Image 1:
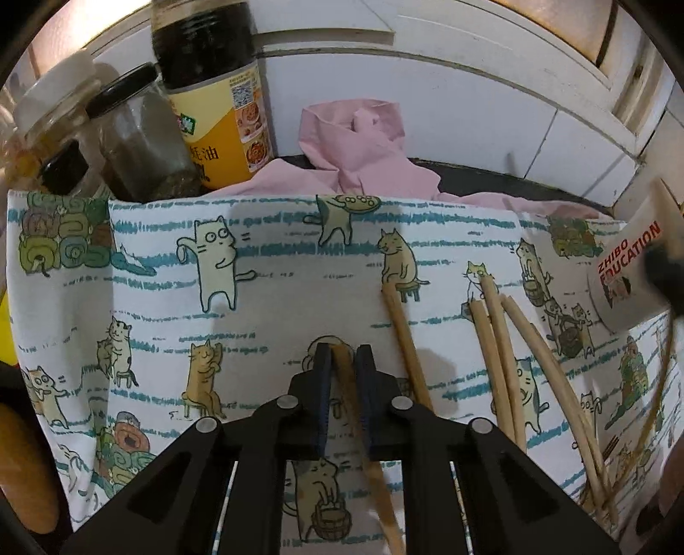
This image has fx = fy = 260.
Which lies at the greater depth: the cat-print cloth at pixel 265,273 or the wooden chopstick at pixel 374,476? cat-print cloth
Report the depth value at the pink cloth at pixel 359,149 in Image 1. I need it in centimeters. 15.0
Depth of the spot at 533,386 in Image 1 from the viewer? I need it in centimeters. 11.8
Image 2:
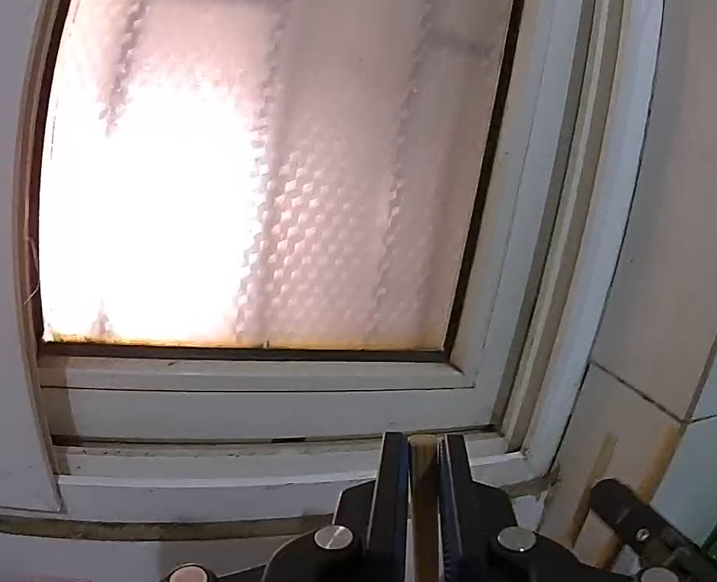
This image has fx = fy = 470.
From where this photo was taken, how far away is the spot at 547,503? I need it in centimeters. 33.7
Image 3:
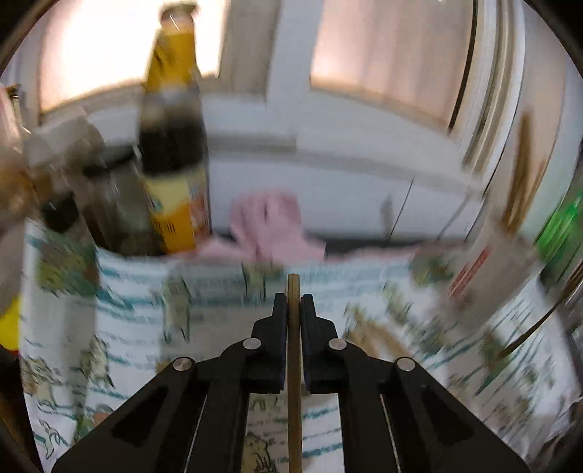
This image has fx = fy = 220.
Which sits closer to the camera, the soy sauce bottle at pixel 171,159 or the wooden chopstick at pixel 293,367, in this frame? wooden chopstick
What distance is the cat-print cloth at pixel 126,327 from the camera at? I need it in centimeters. 12.7
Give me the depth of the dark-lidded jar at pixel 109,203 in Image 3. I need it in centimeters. 15.0
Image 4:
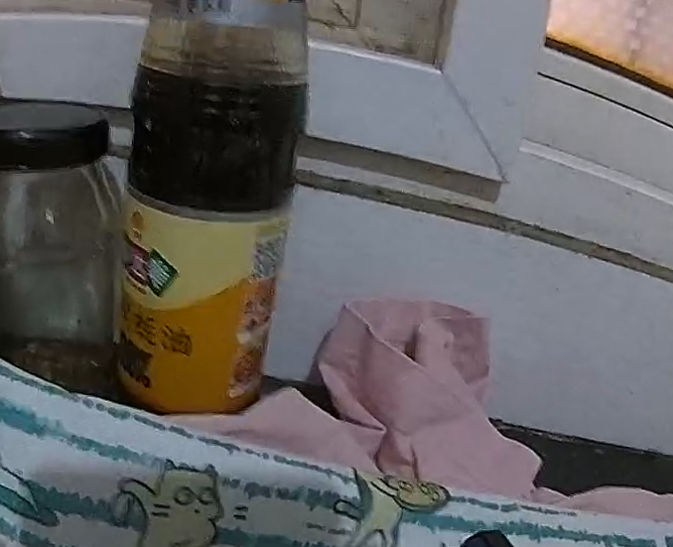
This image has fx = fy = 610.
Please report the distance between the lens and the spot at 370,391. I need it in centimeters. 22.7
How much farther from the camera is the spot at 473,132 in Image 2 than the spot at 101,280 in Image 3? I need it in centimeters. 20.7
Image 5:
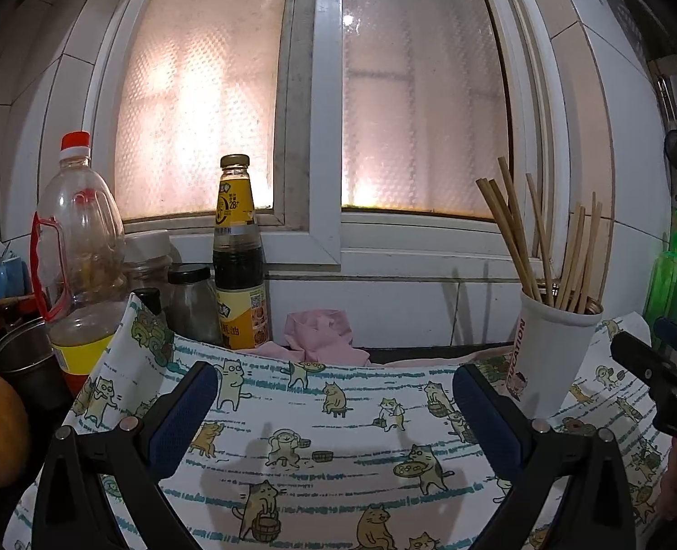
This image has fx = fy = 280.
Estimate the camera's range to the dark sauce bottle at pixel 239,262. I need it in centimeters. 28.2
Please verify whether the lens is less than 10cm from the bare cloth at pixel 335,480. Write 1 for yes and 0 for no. 0
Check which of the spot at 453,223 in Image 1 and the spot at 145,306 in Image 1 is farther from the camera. spot at 453,223 in Image 1
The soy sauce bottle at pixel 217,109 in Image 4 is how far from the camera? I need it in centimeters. 17.7
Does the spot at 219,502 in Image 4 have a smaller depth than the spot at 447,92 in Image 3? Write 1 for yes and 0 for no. 1
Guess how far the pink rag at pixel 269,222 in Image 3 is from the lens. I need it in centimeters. 21.4
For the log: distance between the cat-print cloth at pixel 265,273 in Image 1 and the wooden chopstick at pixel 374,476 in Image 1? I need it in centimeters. 11.9
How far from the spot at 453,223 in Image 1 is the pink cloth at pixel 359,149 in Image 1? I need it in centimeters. 7.8
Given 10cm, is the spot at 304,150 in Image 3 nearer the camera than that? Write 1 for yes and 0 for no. 0
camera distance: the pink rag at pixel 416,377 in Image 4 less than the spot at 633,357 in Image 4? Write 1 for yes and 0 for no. 1
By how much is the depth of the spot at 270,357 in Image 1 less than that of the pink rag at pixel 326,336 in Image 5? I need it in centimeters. 18.5
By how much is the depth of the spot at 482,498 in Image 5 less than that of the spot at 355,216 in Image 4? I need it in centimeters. 12.3
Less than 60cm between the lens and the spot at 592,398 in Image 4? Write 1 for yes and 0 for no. 1
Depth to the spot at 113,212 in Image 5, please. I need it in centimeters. 18.5
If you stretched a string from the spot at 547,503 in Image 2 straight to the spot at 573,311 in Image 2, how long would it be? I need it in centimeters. 16.7
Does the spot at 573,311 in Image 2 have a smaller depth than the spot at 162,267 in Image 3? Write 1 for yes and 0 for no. 0
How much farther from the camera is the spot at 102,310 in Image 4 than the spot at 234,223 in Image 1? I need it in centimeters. 10.1
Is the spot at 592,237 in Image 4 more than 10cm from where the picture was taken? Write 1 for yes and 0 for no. 1
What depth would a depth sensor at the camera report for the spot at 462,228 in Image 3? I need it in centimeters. 32.6
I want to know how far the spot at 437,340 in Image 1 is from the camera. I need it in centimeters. 13.2
